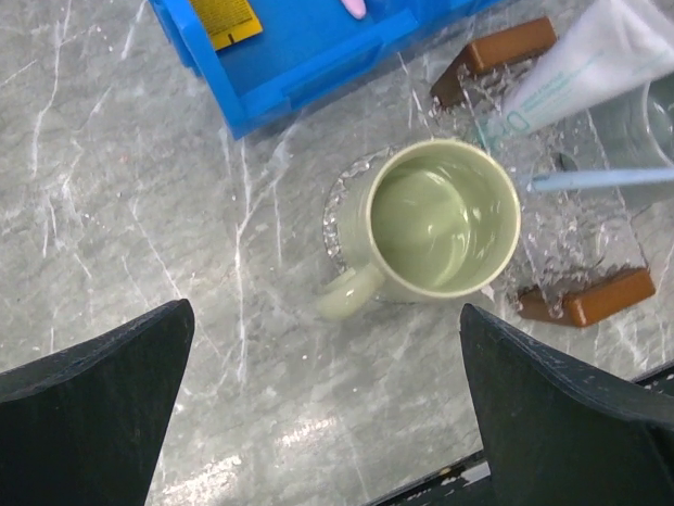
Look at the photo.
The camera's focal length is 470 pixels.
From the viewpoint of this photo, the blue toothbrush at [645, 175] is 25.1 cm away.
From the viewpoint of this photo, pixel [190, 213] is 33.7 cm away.
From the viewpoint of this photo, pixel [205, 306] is 33.5 cm away.
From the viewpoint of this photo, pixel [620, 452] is 6.2 cm away.
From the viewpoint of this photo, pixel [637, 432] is 5.9 cm away.
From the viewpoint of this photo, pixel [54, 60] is 33.1 cm away.
